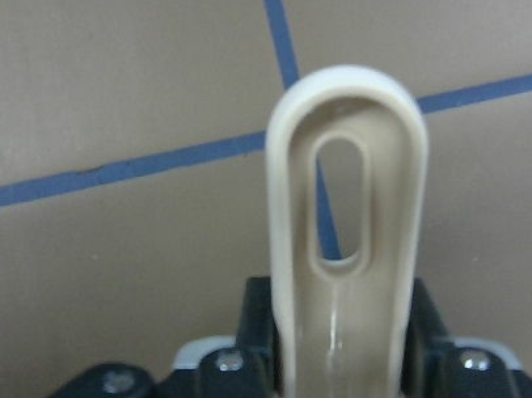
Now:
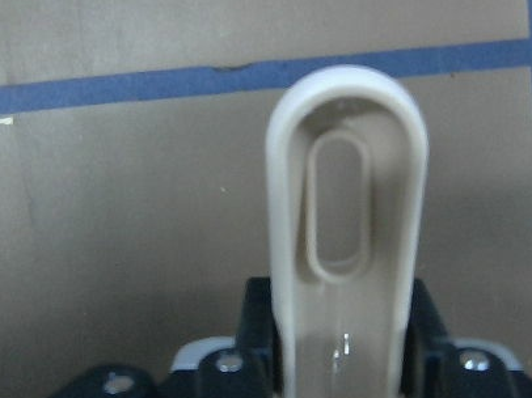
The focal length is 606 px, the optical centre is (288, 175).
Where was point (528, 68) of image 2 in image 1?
hidden
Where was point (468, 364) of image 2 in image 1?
on the gripper
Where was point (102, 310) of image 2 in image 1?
[12, 363]
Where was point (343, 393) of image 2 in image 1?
moved
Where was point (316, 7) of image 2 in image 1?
[144, 121]
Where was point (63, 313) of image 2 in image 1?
out of view
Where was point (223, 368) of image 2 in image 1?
on the gripper
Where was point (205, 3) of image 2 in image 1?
[63, 127]
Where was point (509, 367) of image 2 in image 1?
on the gripper
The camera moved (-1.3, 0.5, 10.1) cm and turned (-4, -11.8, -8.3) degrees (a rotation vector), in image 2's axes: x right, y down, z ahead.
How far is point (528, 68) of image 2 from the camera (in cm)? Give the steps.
Same point in image 1: hidden, so can't triangulate
Depth ~ 21.6 cm
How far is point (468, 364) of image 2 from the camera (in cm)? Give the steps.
Same point in image 1: it moves with the camera, so can't triangulate
Depth ~ 10.7 cm
